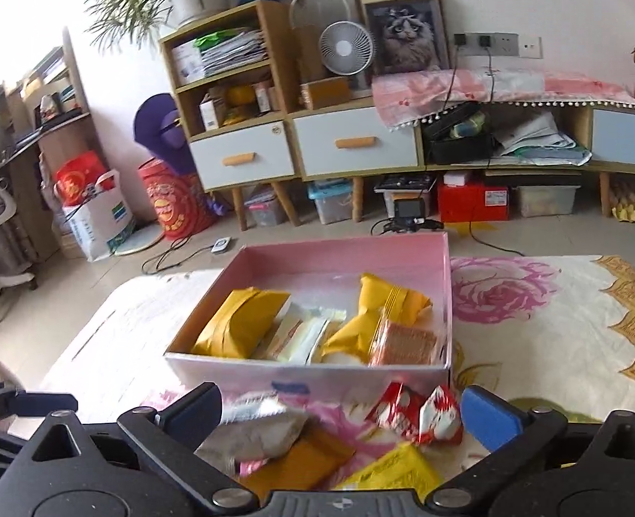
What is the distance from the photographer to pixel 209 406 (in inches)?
4.54

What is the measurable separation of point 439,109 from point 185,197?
1.01m

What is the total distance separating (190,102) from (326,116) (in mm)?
506

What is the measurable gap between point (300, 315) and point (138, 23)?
1411 millimetres

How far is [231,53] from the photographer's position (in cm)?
101.9

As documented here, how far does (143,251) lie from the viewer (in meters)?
1.53

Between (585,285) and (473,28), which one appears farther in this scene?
(473,28)

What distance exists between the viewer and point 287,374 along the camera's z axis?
274 mm

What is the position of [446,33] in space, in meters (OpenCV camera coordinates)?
(0.414, -0.774, 1.052)

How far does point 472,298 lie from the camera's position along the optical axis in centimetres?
35.4

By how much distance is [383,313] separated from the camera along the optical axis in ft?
0.89

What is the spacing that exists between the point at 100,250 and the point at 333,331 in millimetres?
1664

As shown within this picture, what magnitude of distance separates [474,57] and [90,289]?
5.596ft

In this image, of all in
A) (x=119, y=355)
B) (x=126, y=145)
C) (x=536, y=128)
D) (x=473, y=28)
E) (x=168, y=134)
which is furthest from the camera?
(x=126, y=145)

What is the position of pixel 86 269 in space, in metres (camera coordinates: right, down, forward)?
(-1.124, 0.023, 1.582)

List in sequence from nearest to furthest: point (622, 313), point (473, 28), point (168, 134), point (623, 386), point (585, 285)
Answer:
point (623, 386), point (622, 313), point (585, 285), point (473, 28), point (168, 134)

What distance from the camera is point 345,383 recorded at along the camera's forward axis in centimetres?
26.4

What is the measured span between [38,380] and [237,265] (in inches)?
41.40

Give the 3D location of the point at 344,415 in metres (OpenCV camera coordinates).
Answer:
(0.020, 0.120, 0.271)

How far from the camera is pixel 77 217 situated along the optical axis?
148.7 centimetres

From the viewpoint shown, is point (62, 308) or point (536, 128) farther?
point (62, 308)

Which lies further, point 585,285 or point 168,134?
point 168,134

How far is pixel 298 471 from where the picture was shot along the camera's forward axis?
0.22m
